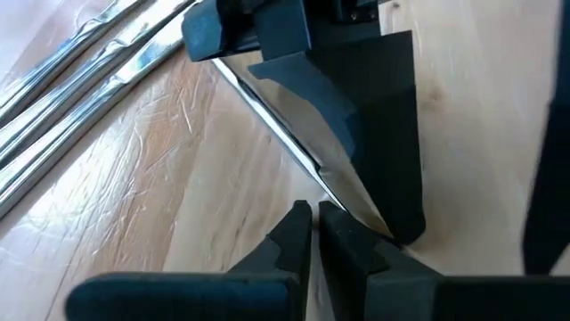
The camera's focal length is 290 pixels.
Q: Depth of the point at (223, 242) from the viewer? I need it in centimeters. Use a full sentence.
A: From where the picture was taken, the point at (223, 242) is about 10.6 cm away.
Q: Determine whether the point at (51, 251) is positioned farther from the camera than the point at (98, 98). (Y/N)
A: N
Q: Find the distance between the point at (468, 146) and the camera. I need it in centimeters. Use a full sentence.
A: The estimated depth of the point at (468, 146) from the camera is 11.6 cm.
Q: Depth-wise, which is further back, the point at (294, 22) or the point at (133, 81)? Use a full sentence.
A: Between the point at (294, 22) and the point at (133, 81), the object deeper in the scene is the point at (133, 81).
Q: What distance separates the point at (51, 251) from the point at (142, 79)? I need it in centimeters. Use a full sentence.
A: The point at (51, 251) and the point at (142, 79) sit about 8.7 cm from each other.
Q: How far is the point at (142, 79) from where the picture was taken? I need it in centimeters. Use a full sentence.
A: Along the camera's viewing axis, the point at (142, 79) is 14.7 cm out.
